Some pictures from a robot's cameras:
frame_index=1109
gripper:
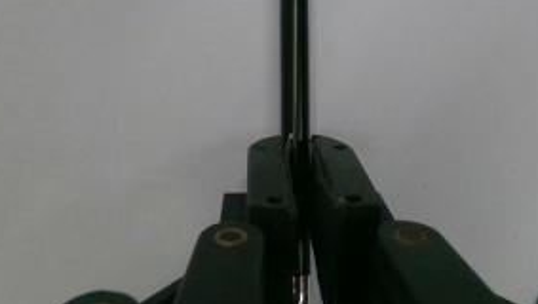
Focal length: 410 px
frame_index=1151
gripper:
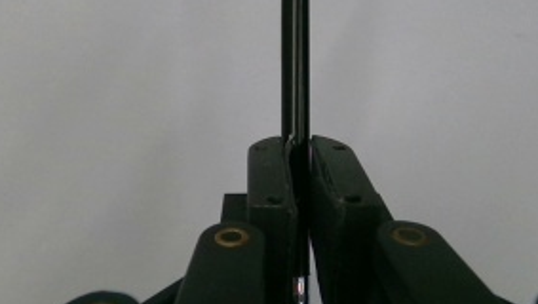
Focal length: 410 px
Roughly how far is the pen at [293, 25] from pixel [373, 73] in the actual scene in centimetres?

Going straight from the pen at [293, 25] to pixel [373, 73] covers 10.7 cm.

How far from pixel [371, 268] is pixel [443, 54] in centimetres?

Pixel [371, 268] lies at a distance from pixel [443, 54] of about 14.3 cm.

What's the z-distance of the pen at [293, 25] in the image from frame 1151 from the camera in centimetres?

The range from the camera to the pen at [293, 25] in the image from frame 1151 is 8.8 cm.

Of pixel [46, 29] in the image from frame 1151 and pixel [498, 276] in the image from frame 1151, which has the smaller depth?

Of pixel [498, 276] in the image from frame 1151 and pixel [46, 29] in the image from frame 1151, the one nearer the lens is pixel [498, 276] in the image from frame 1151.

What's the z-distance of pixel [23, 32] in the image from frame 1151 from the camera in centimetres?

The depth at pixel [23, 32] in the image from frame 1151 is 19.6 cm.

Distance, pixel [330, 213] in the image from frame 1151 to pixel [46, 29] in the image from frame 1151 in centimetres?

Pixel [330, 213] in the image from frame 1151 and pixel [46, 29] in the image from frame 1151 sit about 18.2 cm from each other.

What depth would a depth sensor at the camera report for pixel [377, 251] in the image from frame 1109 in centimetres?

Seen from the camera, pixel [377, 251] in the image from frame 1109 lies at a depth of 6.9 cm.

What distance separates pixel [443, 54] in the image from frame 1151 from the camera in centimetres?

The depth of pixel [443, 54] in the image from frame 1151 is 18.9 cm.

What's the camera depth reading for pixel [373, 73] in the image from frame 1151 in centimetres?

Pixel [373, 73] in the image from frame 1151 sits 18.7 cm from the camera.

